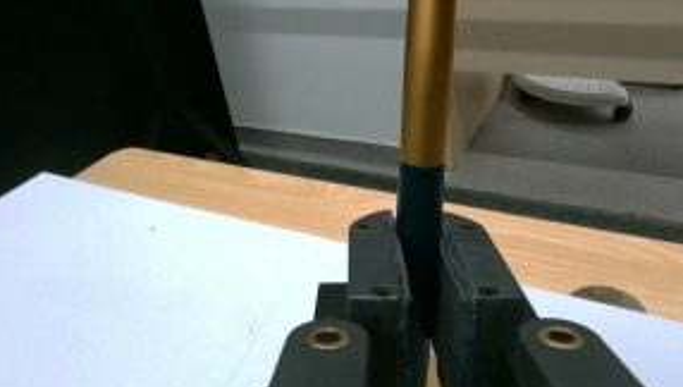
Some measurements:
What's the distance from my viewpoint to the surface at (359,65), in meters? 1.447 m
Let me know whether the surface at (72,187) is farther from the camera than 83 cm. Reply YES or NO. NO
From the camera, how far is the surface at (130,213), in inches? 18.2 in
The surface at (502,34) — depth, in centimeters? 126.5 cm
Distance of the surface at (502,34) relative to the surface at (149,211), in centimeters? 105.9 cm
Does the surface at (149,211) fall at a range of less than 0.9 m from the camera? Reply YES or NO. YES
